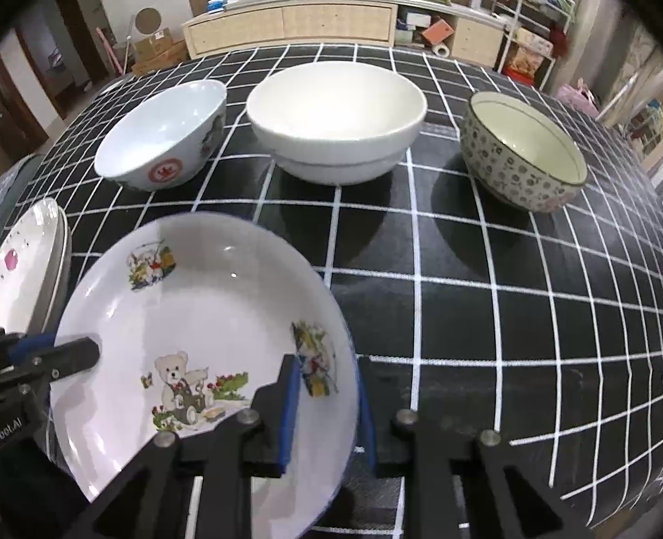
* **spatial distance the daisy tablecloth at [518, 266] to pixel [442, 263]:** Not found.
